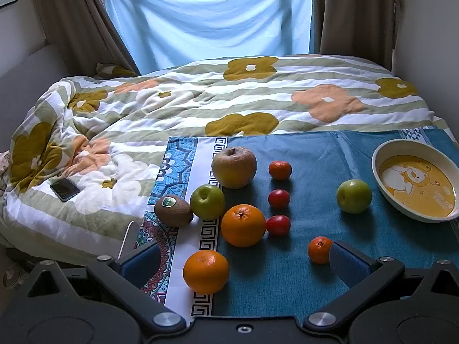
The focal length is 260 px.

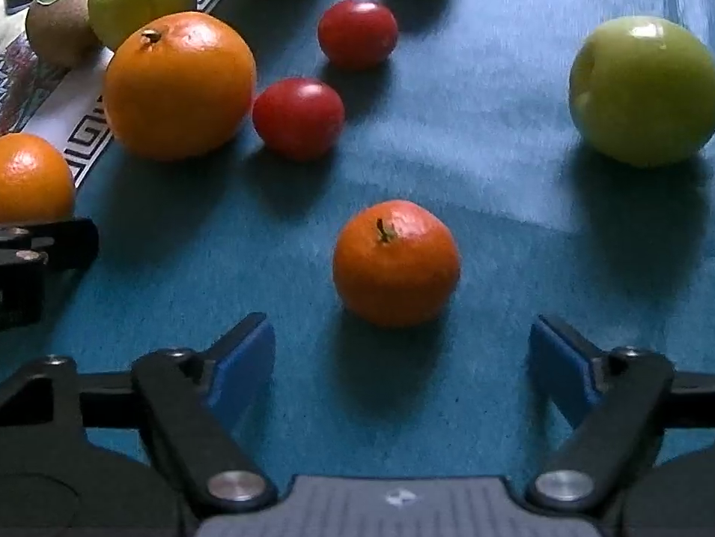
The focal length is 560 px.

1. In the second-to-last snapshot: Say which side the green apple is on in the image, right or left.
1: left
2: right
2
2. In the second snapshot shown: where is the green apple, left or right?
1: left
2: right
2
